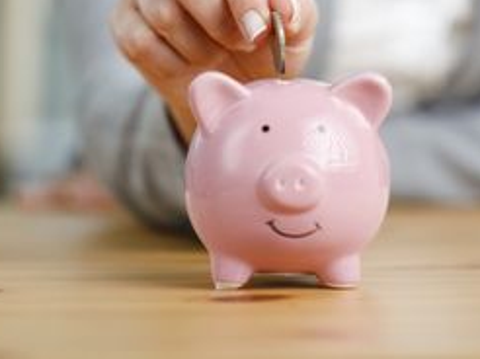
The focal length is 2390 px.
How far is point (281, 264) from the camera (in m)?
0.92
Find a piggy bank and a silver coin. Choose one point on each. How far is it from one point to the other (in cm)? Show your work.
Piggy bank: at (287, 174), depth ≈ 89.4 cm
Silver coin: at (278, 43), depth ≈ 94.2 cm
Gap across the image ≈ 5.0 cm
Depth gap = 94.2 - 89.4 = 4.8 cm
Straight-line distance = √(gap across the image² + depth gap²) = √(5.0² + 4.8²) = 6.9 cm
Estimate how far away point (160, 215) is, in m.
1.20
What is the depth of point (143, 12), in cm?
102.2
